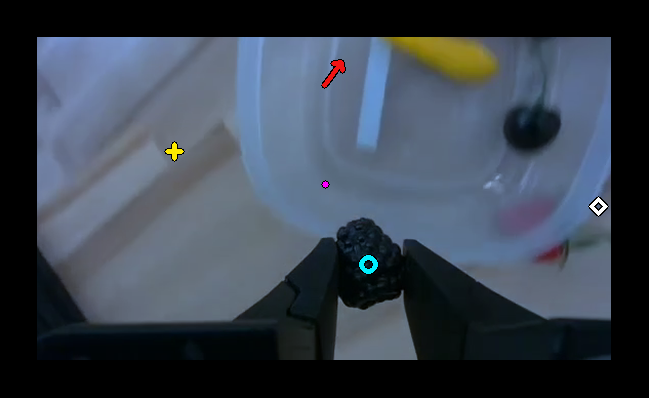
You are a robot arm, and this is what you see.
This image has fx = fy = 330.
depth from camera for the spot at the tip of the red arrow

~205 mm

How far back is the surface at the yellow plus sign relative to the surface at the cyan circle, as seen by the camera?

~146 mm

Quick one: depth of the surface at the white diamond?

~186 mm

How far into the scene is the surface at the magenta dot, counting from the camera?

~218 mm

